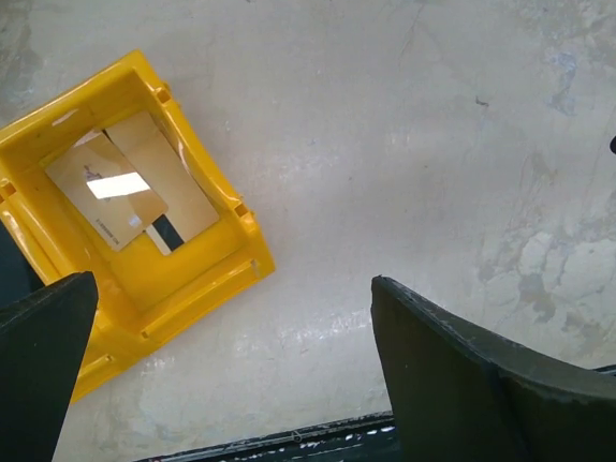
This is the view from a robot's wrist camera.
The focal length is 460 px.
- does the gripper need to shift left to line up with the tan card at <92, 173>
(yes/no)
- Yes
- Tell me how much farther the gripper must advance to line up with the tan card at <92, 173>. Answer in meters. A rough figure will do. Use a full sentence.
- In the gripper's forward direction, the gap from the tips to the tan card at <92, 173> measures 0.18m.
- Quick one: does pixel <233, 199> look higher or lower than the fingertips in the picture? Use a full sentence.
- In the picture, pixel <233, 199> appears higher than the fingertips.
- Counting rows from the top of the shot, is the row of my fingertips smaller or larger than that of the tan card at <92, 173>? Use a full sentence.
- The row number is larger for the fingertips.
